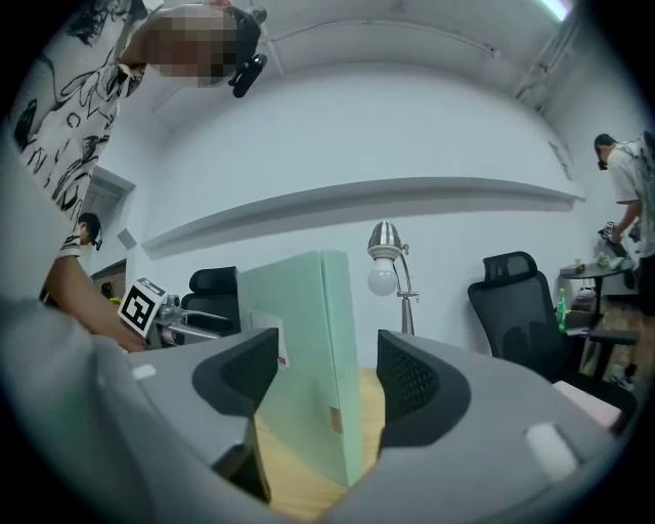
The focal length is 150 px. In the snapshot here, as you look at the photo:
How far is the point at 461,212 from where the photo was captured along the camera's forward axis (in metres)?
0.772

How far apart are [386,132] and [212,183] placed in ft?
3.873

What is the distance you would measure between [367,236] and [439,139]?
2.583 ft

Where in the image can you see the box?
[306,358]

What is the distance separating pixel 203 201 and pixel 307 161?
29.94 inches

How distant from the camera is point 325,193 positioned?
2.643ft

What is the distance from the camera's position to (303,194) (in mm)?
791

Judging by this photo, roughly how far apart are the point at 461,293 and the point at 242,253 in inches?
53.20

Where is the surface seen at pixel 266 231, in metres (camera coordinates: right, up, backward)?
(-0.379, 0.152, -0.914)

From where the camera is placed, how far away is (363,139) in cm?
75.6

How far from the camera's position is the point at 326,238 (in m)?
0.858

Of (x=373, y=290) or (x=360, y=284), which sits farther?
(x=360, y=284)

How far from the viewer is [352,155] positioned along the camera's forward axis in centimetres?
74.9

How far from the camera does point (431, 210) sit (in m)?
0.800

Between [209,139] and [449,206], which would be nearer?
[449,206]

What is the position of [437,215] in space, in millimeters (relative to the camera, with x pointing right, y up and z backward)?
(650, 243, -792)

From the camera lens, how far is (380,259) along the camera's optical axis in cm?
24.3

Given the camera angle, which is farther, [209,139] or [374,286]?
[209,139]
